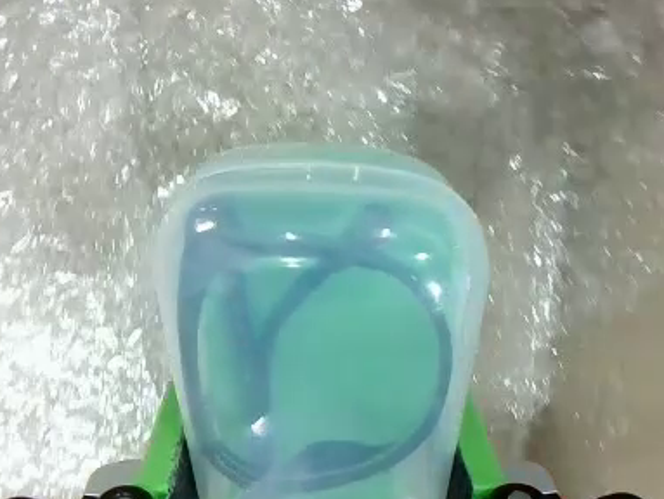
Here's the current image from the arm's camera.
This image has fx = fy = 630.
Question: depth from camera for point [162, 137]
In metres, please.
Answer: 0.147 metres

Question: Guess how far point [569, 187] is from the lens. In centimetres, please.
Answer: 16.3 centimetres

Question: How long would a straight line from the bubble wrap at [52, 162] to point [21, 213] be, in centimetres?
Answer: 1.7 centimetres

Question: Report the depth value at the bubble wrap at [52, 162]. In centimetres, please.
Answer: 14.4 centimetres

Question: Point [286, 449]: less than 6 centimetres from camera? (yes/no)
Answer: No

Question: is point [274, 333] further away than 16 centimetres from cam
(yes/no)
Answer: No

